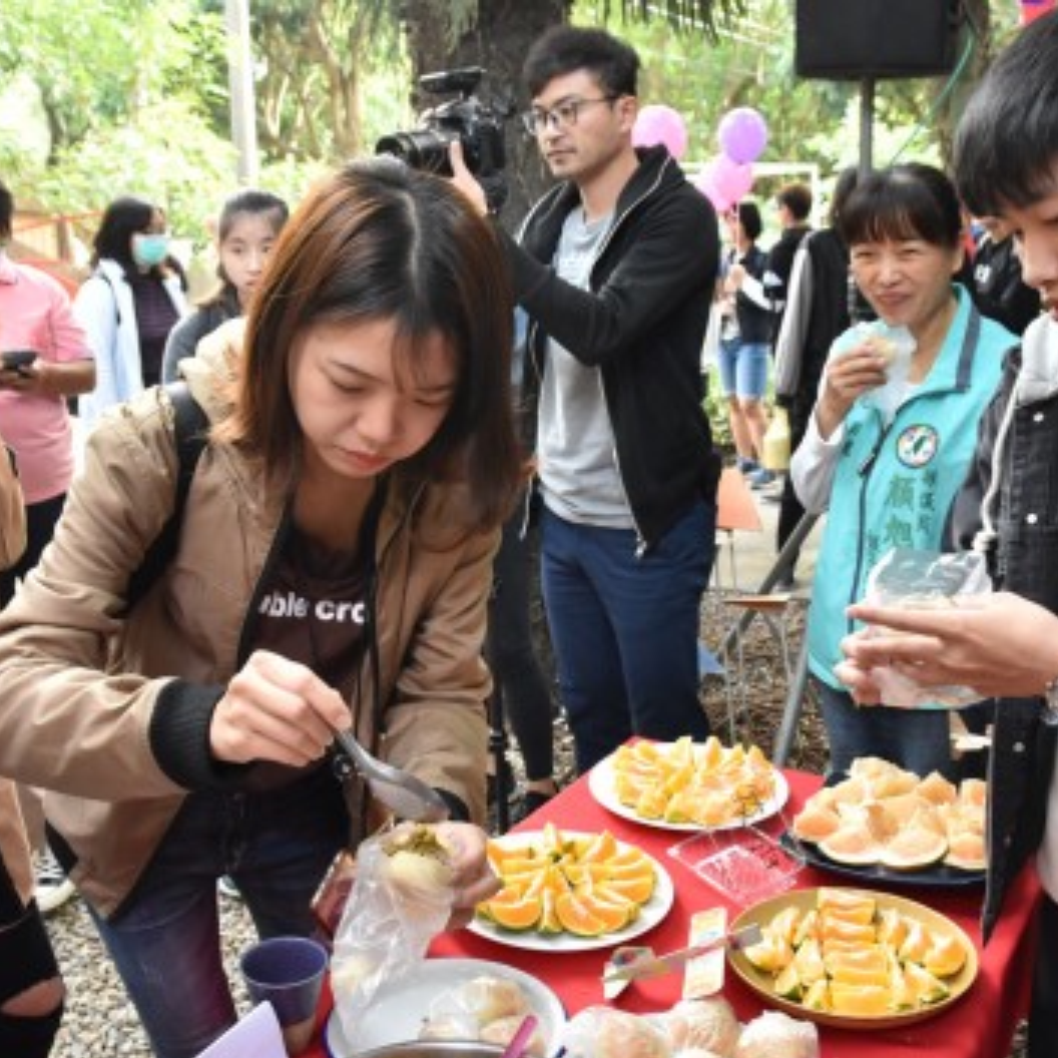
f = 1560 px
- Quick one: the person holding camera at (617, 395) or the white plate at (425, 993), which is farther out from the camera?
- The person holding camera
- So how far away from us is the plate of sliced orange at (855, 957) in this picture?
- 5ft
